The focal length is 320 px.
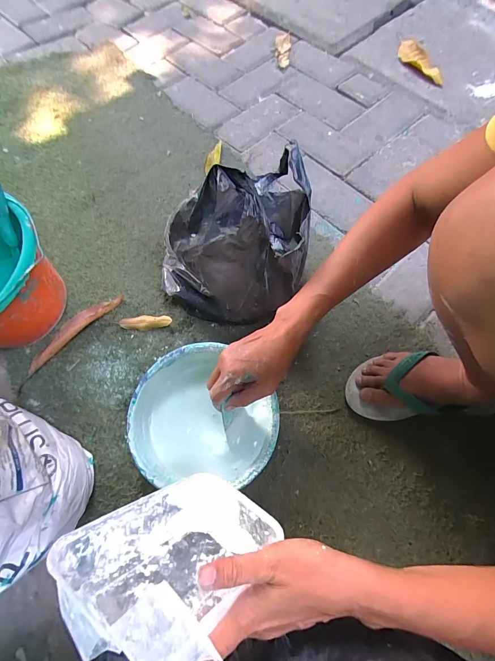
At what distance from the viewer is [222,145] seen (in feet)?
2.271

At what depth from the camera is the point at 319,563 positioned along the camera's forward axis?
236 mm

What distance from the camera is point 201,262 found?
1.474ft

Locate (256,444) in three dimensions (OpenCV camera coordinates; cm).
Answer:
(1.2, 15.5, 43.1)

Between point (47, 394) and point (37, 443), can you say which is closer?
point (37, 443)

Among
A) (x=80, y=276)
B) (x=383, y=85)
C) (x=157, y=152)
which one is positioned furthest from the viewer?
(x=383, y=85)

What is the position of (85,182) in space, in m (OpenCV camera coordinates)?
(-0.343, -0.314, 0.671)

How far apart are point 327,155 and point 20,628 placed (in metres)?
0.946

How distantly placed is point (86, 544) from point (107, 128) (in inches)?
32.80

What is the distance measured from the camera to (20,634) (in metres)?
0.390

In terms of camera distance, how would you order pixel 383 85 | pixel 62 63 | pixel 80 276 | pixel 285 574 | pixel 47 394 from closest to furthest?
pixel 285 574, pixel 47 394, pixel 80 276, pixel 383 85, pixel 62 63

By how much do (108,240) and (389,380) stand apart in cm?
56.2

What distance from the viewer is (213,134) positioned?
73.0 cm

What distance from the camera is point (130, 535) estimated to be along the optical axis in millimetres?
281

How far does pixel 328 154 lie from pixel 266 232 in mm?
458

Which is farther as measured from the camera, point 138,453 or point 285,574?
point 138,453

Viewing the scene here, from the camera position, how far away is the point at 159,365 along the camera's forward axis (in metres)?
0.450

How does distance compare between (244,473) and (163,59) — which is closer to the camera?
(244,473)

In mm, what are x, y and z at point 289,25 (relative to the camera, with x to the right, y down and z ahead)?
(116, -851, 882)

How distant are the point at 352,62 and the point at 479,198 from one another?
0.909m

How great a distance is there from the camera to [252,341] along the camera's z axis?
36.6 centimetres

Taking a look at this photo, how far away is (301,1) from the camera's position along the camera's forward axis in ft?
3.050

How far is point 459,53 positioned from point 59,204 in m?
1.055
